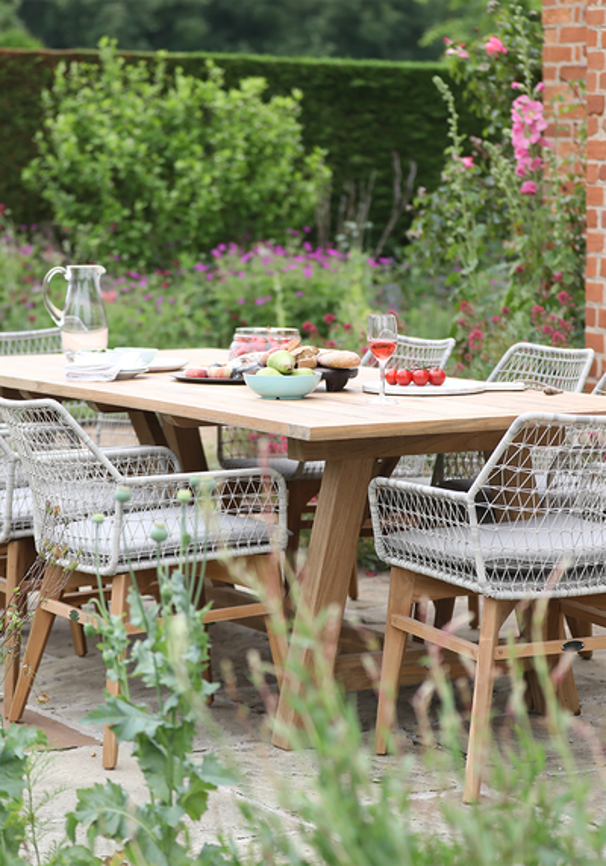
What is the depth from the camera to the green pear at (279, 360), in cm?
514.5
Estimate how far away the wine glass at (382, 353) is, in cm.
502.0
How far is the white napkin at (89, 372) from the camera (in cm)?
580.4
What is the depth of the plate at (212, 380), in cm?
572.0
